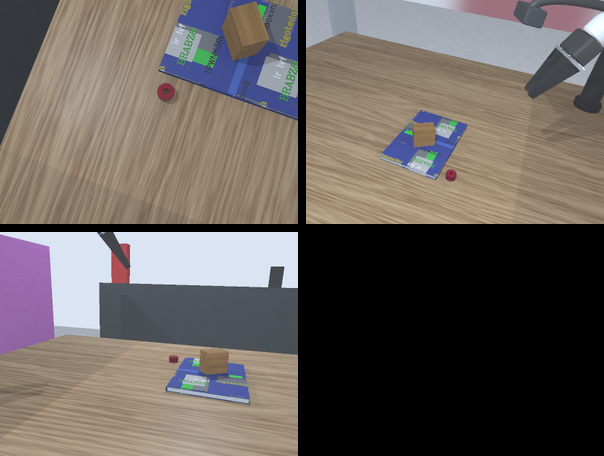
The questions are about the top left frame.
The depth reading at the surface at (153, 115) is 35.6 centimeters.
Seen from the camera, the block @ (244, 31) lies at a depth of 30.5 centimeters.
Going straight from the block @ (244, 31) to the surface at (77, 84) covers 23.7 centimeters.
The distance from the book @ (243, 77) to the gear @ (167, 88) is 10.4 centimeters.
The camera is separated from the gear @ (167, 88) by 34.7 centimeters.
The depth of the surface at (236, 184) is 33.4 centimeters.
